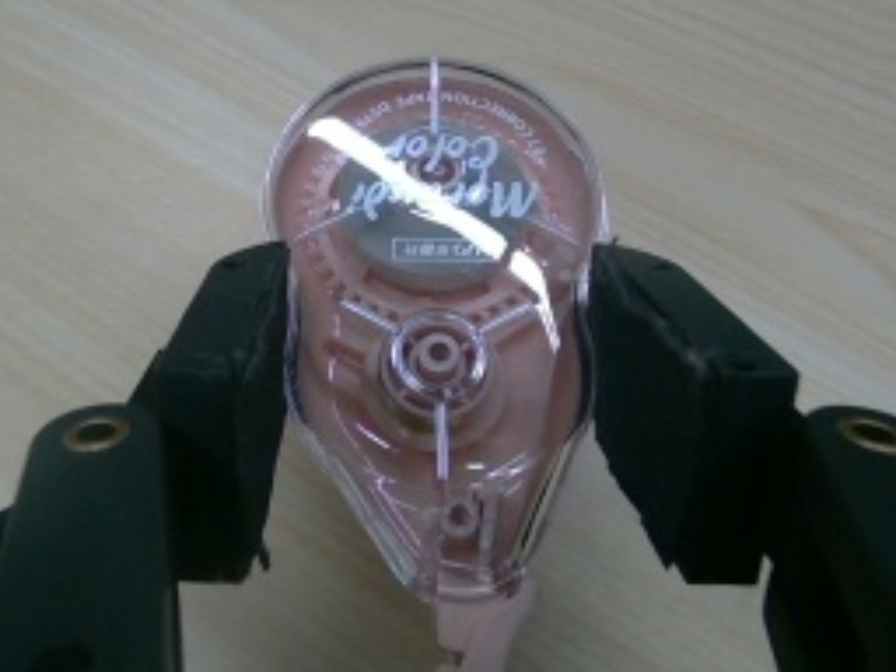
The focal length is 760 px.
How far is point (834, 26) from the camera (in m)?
0.21
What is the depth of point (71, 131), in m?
0.18
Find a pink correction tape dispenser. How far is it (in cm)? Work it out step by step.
Position in the image: (432, 190)
Edges: (435, 61), (435, 614)
Size in the image = 614 - 61 = 553 px
Real size ≈ 6.8 cm
Depth = focal length · real size / size in the image = 760 · 6.8 / 553 = 9.3 cm
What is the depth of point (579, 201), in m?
0.10
